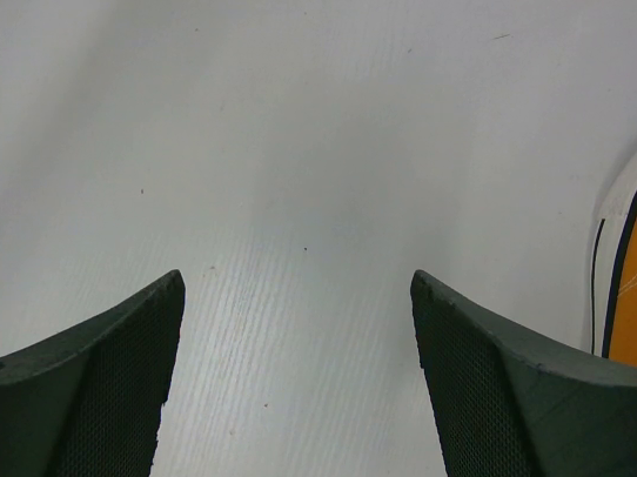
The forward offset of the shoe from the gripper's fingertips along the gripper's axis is 6.2 centimeters.
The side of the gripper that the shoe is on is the right.
